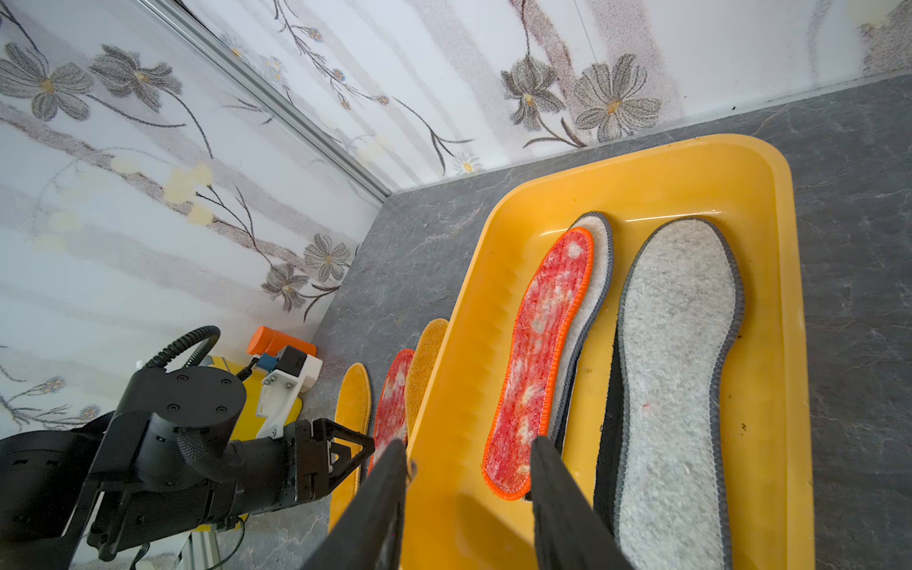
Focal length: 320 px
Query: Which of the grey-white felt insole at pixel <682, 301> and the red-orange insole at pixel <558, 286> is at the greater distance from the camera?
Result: The red-orange insole lies farther out.
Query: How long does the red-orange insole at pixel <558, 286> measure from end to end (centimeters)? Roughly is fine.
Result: Best guess, 24 centimeters.
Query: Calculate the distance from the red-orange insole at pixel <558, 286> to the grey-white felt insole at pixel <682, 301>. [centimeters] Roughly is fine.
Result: Just about 10 centimeters.
